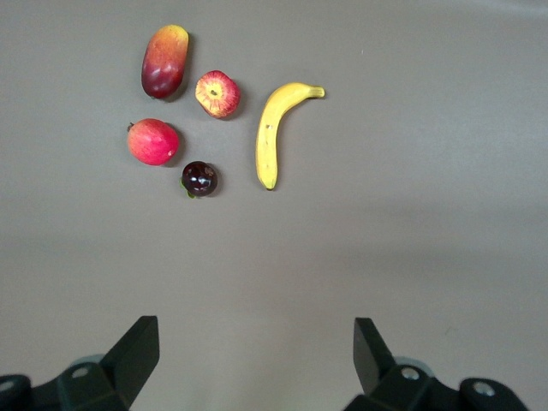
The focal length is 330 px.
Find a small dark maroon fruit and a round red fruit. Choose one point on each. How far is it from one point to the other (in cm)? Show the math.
Small dark maroon fruit: pixel (199, 178), depth ≈ 55.2 cm
Round red fruit: pixel (153, 141), depth ≈ 53.1 cm
Gap in the image plane ≈ 8.9 cm
Depth gap = 55.2 - 53.1 = 2.1 cm
Total distance = sqrt(gap in the image plane^2 + depth gap^2) = sqrt(8.9^2 + 2.1^2) = 9.1 cm
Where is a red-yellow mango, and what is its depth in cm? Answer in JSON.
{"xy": [163, 62], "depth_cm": 52.4}
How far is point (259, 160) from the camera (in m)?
0.557
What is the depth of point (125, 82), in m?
0.584
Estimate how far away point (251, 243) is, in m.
0.614
